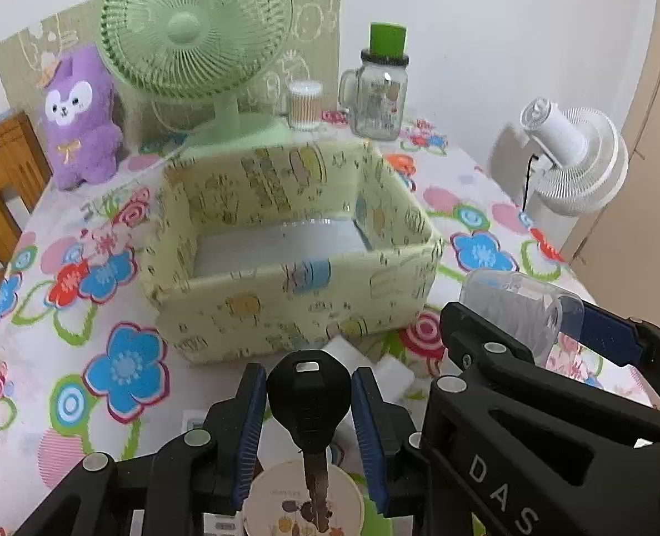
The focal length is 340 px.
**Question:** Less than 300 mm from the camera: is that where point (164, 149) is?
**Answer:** nope

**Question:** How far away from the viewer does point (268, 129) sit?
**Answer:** ~48.5 cm

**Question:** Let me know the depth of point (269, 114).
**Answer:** ~57.1 cm

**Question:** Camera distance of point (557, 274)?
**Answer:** ~34.5 cm

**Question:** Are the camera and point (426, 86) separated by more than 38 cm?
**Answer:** yep

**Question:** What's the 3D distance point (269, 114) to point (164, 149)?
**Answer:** ~19.8 cm

